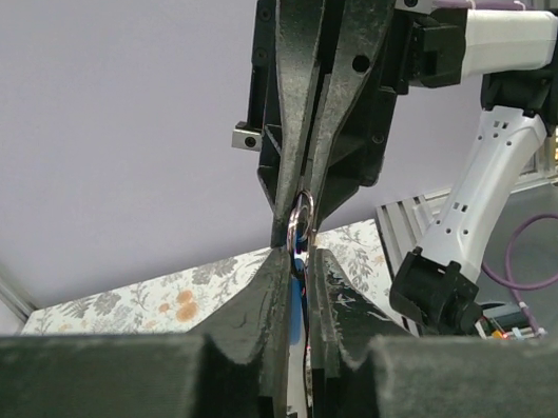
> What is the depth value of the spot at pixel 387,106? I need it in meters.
0.212 m.
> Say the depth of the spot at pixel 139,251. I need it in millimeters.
875 mm.
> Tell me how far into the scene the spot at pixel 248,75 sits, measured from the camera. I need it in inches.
26.8 in.
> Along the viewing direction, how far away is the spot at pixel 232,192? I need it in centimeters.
80.1 cm.
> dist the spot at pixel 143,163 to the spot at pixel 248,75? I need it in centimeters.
23.4 cm.
